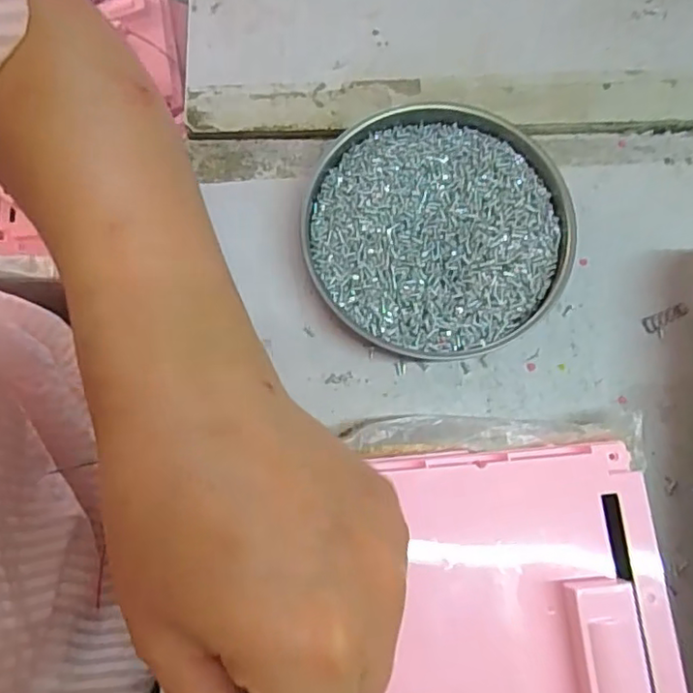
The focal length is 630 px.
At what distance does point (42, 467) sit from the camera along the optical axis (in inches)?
12.87

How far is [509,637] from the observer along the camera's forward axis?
0.242 m

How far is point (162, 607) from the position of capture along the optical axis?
15.6 cm

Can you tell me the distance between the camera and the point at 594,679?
0.746 feet

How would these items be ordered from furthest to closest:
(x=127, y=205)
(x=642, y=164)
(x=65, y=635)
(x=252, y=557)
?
1. (x=642, y=164)
2. (x=65, y=635)
3. (x=127, y=205)
4. (x=252, y=557)

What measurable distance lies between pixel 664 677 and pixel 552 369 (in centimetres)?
14.5

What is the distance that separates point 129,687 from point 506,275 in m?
0.287

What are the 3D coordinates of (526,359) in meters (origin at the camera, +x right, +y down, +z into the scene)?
(0.094, 0.007, 0.327)

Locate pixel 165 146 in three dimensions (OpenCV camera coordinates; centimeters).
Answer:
(-6.6, -7.3, 22.8)

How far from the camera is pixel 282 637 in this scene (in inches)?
5.64

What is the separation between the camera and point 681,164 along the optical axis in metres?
0.351

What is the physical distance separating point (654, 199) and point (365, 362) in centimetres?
18.5

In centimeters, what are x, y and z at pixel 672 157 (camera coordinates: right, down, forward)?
(18.2, -10.6, 35.0)

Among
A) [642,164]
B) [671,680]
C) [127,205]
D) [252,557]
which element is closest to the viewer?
[252,557]

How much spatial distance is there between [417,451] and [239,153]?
0.196 m

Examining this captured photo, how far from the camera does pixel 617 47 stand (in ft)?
1.174

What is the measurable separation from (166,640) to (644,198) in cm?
32.2

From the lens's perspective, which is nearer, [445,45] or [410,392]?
[410,392]

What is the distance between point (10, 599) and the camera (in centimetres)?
27.3

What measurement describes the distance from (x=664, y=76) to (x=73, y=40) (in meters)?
0.311

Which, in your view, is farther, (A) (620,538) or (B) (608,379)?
(B) (608,379)

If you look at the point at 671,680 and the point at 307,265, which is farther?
the point at 307,265

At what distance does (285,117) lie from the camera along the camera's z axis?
0.351 metres
